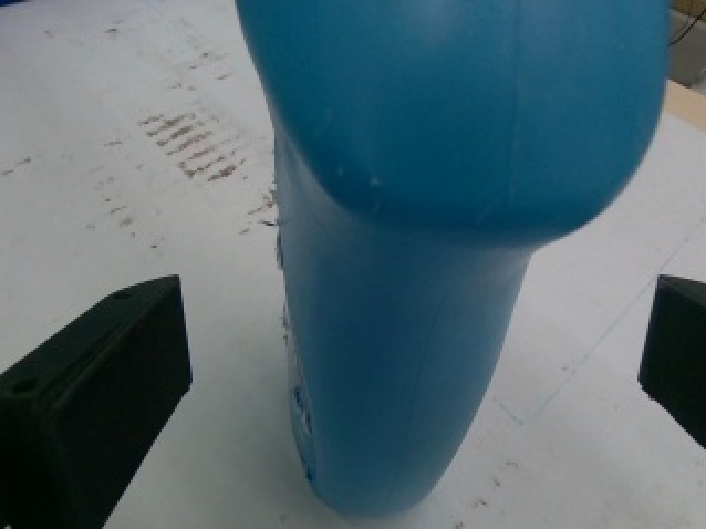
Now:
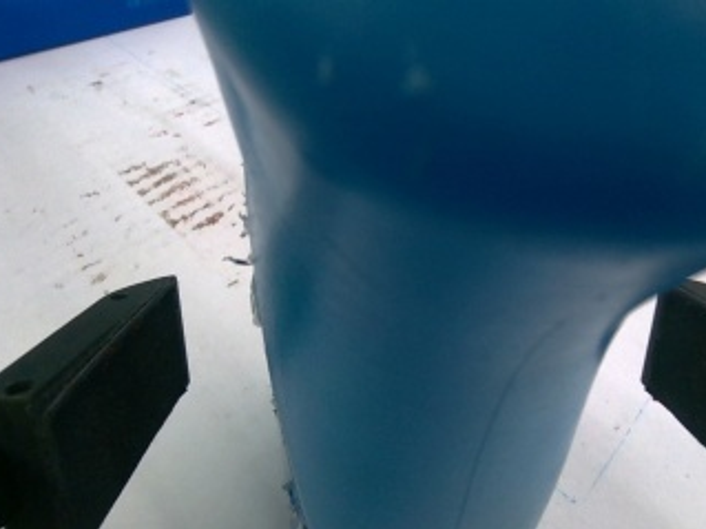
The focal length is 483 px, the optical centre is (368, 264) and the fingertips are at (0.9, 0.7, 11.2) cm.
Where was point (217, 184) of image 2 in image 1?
[230, 139]
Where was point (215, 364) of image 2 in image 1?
[231, 302]
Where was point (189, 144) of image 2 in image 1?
[202, 98]
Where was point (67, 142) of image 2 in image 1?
[88, 90]
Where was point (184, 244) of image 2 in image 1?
[201, 194]
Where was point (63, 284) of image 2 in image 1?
[94, 225]
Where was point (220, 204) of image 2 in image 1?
[232, 158]
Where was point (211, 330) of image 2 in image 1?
[226, 271]
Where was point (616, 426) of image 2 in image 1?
[564, 366]
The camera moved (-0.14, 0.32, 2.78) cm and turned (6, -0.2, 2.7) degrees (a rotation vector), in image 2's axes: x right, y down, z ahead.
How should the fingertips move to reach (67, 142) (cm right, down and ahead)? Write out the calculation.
In image 1: (88, 90)
Lens distortion: small
Without the rotation = (88, 90) rotated by (-6, 0.2, -2.7) degrees = (92, 158)
Shift in x = 92 − 67 = 25 px
Pixels from centre = 92 − 368 = -276 px
Depth = (focal length × move right − pixels from centre × move ahead) / shift = (483 × (-0.14) − (-276) × 2.78) / 25 = (-67.62 − (-767.28)) / 25 = 699.66 / 25 = 28.0 cm
Right of the camera ≈ -17.7 cm
Down from the camera ≈ -7.2 cm
From the fingertips = (right, down, depth) − fingertips = (-17.7, -7.2, 28.0) − (0.9, 0.7, 11.2) = (-18.6, -7.9, 16.8) cm
Would closing now pinch that exact spot? no
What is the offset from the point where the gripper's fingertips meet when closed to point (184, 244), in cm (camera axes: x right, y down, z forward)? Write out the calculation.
In image 1: (201, 194)
Lens distortion: small
Without the rotation = (201, 194) rotated by (-6, 0.2, -2.7) degrees = (202, 253)
Shift in x = 202 − 184 = 18 px
Pixels from centre = 202 − 368 = -166 px
Depth = (focal length × move right − pixels from centre × move ahead) / shift = (483 × (-0.14) − (-166) × 2.78) / 18 = (-67.62 − (-461.48)) / 18 = 393.86 / 18 = 21.9 cm
Right of the camera = (x − centre x) × depth / focal length = (184 − 368) × 21.9 / 483 = -8.3 cm
Down from the camera = (y − centre y) × depth / focal length = (244 − 264) × 21.9 / 483 = -0.9 cm
From the fingertips = (right, down, depth) − fingertips = (-8.3, -0.9, 21.9) − (0.9, 0.7, 11.2) = (-9.2, -1.6, 10.7) cm
Would closing now pinch that exact spot? no
